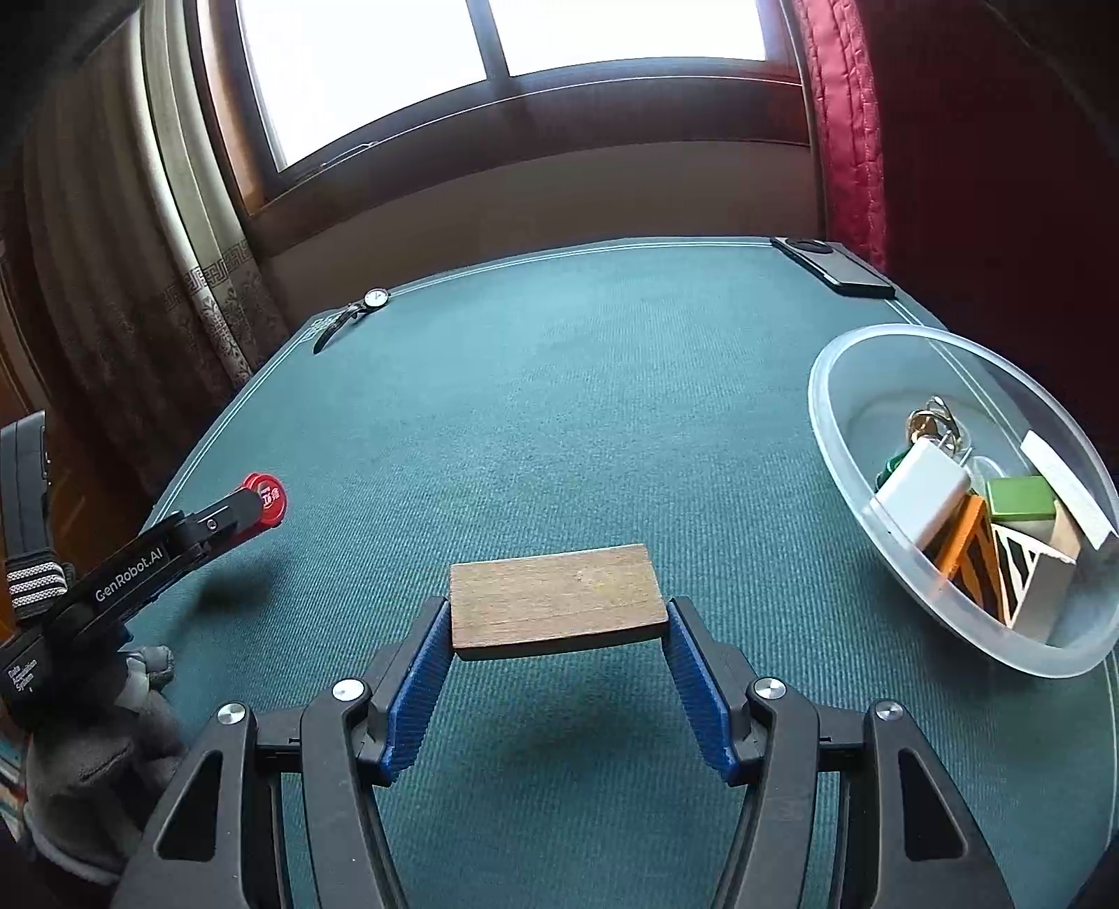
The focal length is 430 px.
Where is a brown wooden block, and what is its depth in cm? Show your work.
Location: (596, 598)
Endpoints: (451, 614), (659, 591)
Apparent span = √((659 − 451)² + (614 − 591)²) = 209 px
Real span ≈ 5.8 cm
Depth = focal length × real span / apparent span = 430 × 5.8 / 209 = 11.9 cm
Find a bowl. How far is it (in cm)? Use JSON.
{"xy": [875, 373], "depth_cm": 20.0}
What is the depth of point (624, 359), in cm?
26.5
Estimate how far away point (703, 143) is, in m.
0.456
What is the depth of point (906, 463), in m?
0.125
